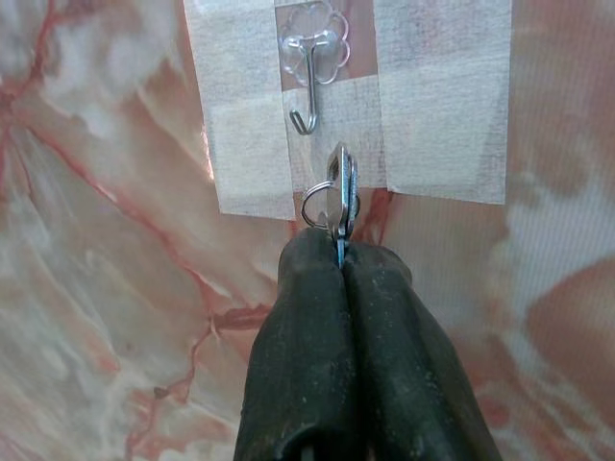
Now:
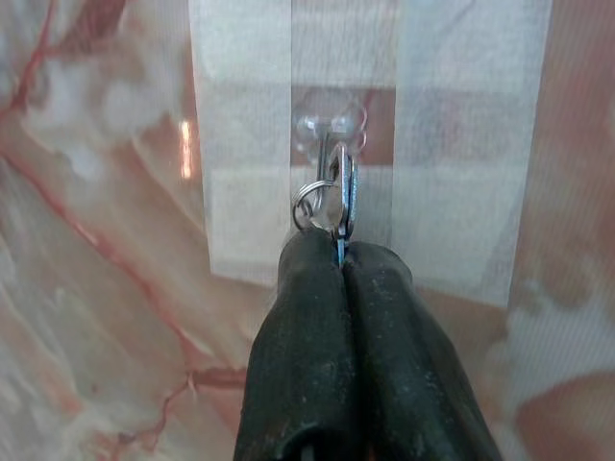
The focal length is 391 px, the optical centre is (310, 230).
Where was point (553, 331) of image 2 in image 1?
[554, 223]
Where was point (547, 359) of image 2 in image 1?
[551, 254]
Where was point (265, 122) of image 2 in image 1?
[255, 49]
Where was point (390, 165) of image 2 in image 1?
[375, 72]
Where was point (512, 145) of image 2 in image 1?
[492, 30]
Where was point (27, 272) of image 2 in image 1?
[59, 239]
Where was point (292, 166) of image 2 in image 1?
[284, 90]
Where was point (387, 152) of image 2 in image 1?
[371, 59]
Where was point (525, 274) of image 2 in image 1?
[519, 165]
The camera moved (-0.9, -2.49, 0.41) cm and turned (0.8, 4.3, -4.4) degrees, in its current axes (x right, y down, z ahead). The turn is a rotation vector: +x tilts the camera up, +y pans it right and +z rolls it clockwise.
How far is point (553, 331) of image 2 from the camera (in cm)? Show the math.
Match in image 1: (554, 223)
Lens distortion: small
Without the rotation = (554, 223) rotated by (-0.8, -4.3, 4.4) degrees = (515, 245)
Disparity in y = 245 − 331 = -86 px
Pixels from centre = 245 − 230 = 15 px
Depth = (focal length × move down − pixels from centre × move ahead) ÷ disparity = (391 × (-2.49) − 15 × 0.41) ÷ (-86) = (-973.59 − 6.15) ÷ (-86) = -979.74 ÷ (-86) = 11.4 cm
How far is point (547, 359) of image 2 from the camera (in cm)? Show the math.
Match in image 1: (551, 254)
Lens distortion: small
Without the rotation = (551, 254) rotated by (-0.8, -4.3, 4.4) degrees = (510, 275)
Disparity in y = 275 − 359 = -84 px
Pixels from centre = 275 − 230 = 45 px
Depth = (focal length × move down − pixels from centre × move ahead) ÷ disparity = (391 × (-2.49) − 45 × 0.41) ÷ (-84) = (-973.59 − 18.45) ÷ (-84) = -992.04 ÷ (-84) = 11.8 cm
